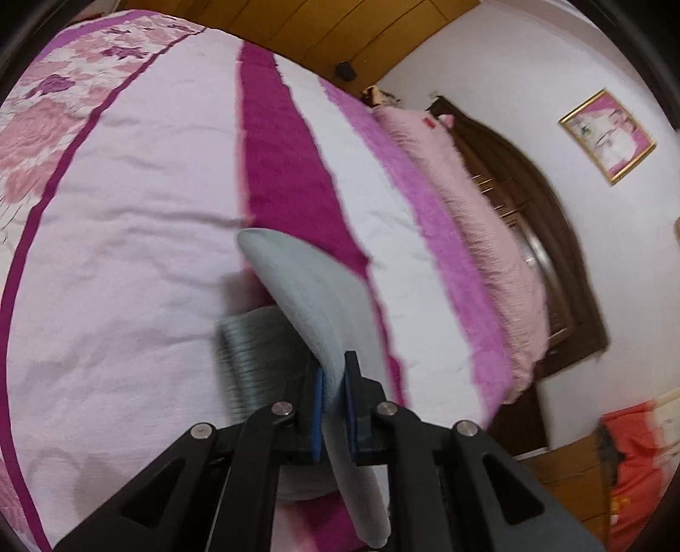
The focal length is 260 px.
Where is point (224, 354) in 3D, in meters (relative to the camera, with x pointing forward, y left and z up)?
(0.184, 0.079, -0.048)

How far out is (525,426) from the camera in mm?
906

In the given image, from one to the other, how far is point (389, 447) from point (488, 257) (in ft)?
3.346

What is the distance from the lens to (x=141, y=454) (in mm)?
106

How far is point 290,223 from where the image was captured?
307 mm

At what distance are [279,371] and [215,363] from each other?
5.4 centimetres

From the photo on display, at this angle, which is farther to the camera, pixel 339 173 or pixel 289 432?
pixel 339 173

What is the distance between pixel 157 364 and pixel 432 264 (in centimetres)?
57.2

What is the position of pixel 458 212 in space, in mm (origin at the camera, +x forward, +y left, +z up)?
(954, -541, 327)

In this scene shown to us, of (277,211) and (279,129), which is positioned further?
(279,129)

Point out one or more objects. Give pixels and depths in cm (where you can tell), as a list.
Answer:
- bedspread (106,255): 14.6 cm
- grey pants (306,297)

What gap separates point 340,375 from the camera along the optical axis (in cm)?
10.5

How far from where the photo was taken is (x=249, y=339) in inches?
6.40

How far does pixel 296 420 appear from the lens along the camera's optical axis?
7.4cm

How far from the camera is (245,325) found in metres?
0.166

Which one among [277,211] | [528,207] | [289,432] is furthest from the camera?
[528,207]

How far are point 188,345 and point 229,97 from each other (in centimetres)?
46.0

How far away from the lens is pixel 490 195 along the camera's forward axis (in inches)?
50.83
